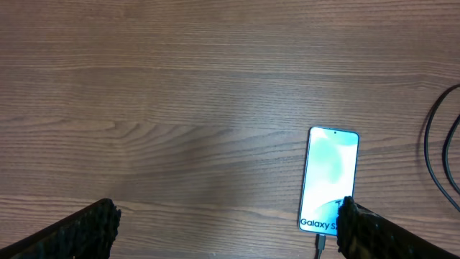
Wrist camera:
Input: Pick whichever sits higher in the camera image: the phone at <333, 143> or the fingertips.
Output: The phone at <333, 143>.
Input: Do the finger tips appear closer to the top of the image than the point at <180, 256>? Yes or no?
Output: Yes.
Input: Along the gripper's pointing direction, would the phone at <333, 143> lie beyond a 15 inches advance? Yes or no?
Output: No.
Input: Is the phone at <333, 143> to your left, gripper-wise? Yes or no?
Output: No.
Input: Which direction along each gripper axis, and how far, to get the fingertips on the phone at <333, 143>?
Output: Right 6.1 inches / down 4.0 inches / forward 9.4 inches.
